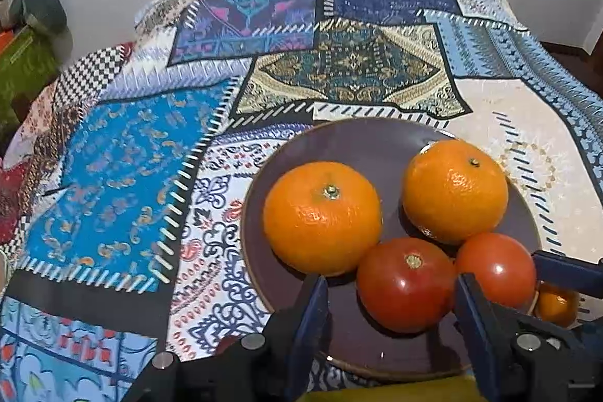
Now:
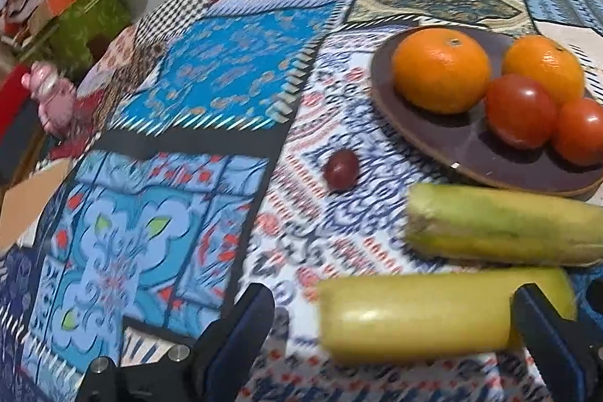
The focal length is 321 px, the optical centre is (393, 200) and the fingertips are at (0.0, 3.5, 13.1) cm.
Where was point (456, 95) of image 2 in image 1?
[337, 262]
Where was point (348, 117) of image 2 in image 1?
[229, 278]
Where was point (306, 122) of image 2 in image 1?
[188, 284]
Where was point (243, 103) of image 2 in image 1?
[126, 254]
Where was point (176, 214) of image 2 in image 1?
[93, 397]
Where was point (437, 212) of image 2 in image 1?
out of view
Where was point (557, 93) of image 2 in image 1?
[464, 229]
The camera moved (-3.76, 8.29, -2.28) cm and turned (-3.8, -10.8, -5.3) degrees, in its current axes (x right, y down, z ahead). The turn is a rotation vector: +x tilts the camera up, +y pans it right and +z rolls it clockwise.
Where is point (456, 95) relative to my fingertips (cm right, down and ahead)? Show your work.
Same point in image 1: (337, 262)
Lens distortion: small
Without the rotation = (337, 262) rotated by (3.8, 10.8, 5.3) degrees = (394, 237)
Disparity in y = 237 - 95 = 142 px
Pixels from centre = 237 - 200 = 37 px
Depth = (focal length * move down - pixels from centre * move ahead) / disparity = (321 * 8.29 - 37 * (-2.28)) / 142 = (2661.09 - (-84.36)) / 142 = 2745.45 / 142 = 19.3 cm
Right of the camera: about 4.0 cm
Down from the camera: about -6.6 cm
Offset = (right, down, depth) - fingertips = (4.0, -6.6, 19.3) - (0.0, 3.5, 13.1) = (4.0, -10.1, 6.2) cm
Between the fingers? no
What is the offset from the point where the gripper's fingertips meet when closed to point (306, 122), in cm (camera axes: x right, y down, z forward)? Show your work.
Same point in image 1: (188, 284)
Lens distortion: too large to triangulate
Depth by eye: about 20.9 cm
Right of the camera: about -5.9 cm
Down from the camera: about -5.3 cm
Offset = (right, down, depth) - fingertips = (-5.9, -5.3, 20.9) - (0.0, 3.5, 13.1) = (-5.9, -8.8, 7.8) cm
Between the fingers? no
